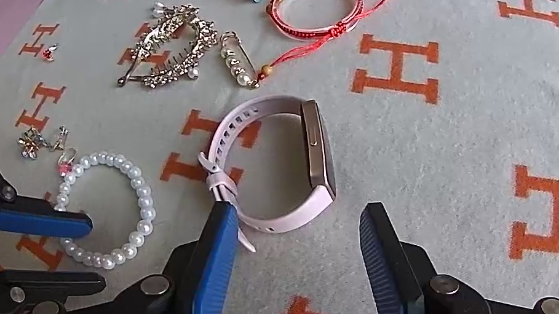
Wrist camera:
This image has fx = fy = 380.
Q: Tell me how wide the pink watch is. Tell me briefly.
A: 2.2 in or so.
